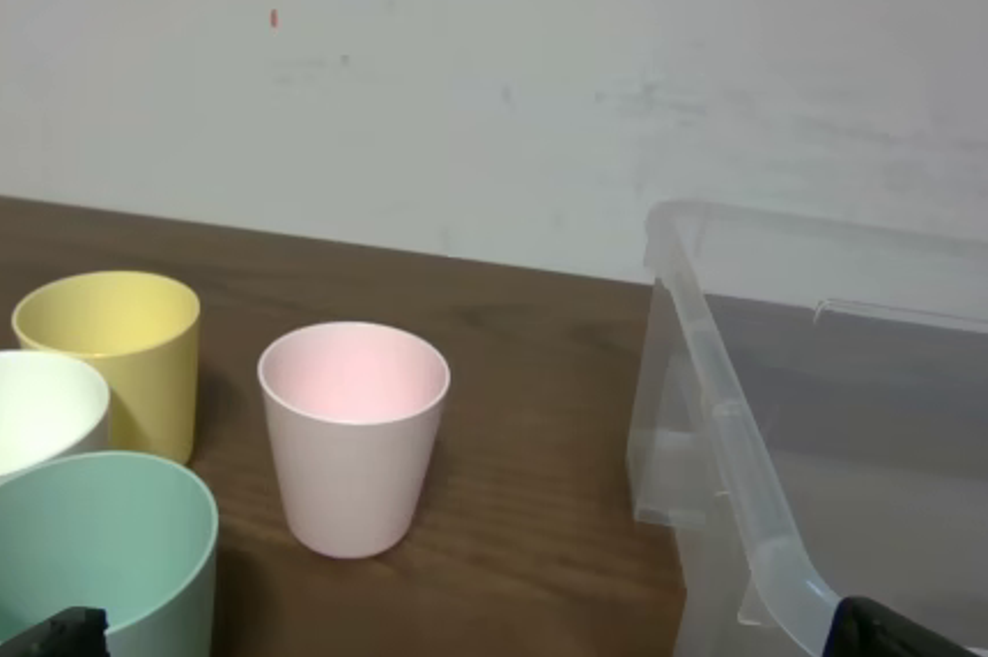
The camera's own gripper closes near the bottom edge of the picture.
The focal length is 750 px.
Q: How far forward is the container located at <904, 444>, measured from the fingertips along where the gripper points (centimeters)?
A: 29.0 cm.
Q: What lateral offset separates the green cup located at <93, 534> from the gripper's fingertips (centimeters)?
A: Left by 12.3 cm.
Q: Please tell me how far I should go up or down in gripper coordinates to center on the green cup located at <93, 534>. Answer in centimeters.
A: Down by 8.8 cm.
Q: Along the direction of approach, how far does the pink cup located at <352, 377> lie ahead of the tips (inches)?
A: 9.3 in.
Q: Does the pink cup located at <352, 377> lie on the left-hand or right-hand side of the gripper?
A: Left.
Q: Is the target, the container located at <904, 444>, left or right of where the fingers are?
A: Right.
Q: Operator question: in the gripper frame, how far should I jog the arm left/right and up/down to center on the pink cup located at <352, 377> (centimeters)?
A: Left by 4.6 cm, down by 7.8 cm.
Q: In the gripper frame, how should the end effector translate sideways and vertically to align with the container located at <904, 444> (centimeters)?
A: Right by 25.5 cm, down by 14.6 cm.
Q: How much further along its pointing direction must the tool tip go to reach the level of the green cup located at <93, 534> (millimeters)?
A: 134 mm.
